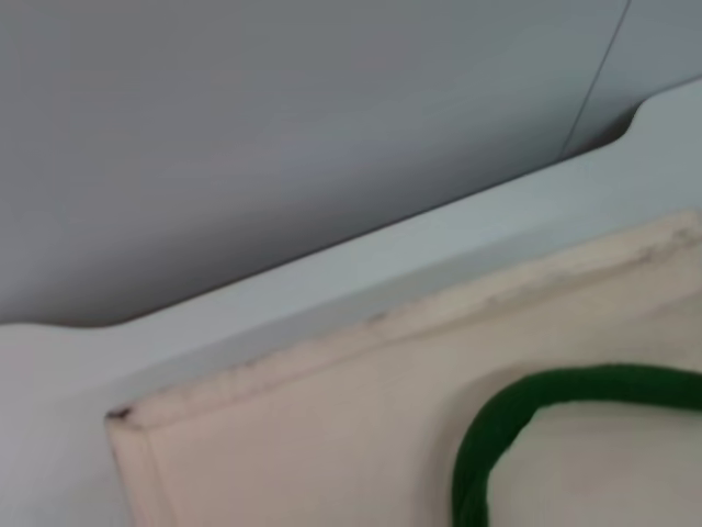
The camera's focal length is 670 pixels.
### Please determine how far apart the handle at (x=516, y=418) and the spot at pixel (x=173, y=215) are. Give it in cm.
18.1cm

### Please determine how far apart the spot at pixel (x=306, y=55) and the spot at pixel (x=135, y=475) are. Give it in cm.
17.7cm

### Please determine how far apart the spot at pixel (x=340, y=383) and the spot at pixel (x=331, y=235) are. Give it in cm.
15.8cm

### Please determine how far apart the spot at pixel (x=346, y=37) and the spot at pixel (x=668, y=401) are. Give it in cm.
19.8cm

